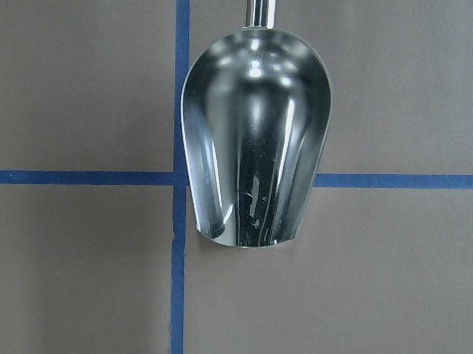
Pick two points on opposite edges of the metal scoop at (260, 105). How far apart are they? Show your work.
True size ≈ 9.6 cm
Opposite edges: (181, 105), (330, 105)
Size in pixels = 330 − 181 = 149 px
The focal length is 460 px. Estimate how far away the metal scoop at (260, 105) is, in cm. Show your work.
Depth = focal length × true size ÷ size in pixels = 460 × 9.6 ÷ 149 = 29.6 cm
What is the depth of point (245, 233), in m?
0.321
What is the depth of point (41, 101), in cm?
34.5
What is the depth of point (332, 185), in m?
0.335
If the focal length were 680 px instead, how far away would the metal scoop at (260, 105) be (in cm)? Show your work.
Depth = focal length × true size ÷ size in pixels = 680 × 9.6 ÷ 149 = 43.8 cm
